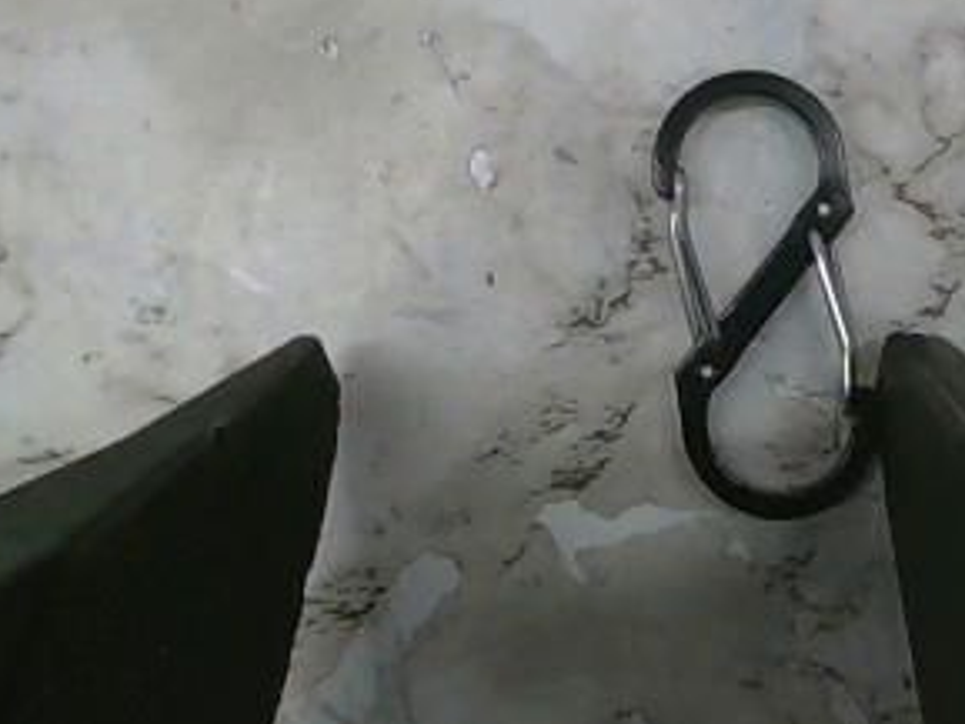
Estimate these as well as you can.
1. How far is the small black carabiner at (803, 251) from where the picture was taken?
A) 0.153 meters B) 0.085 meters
A
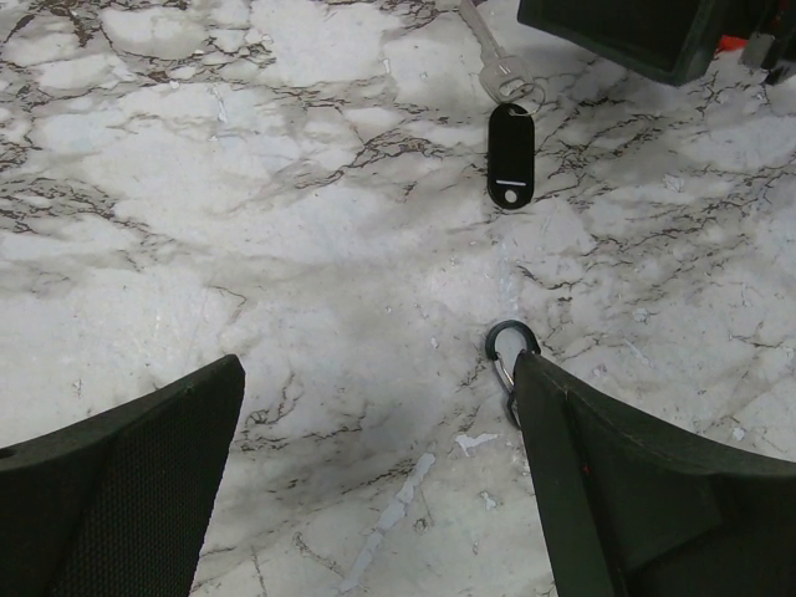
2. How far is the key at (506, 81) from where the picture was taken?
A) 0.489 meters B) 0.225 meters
B
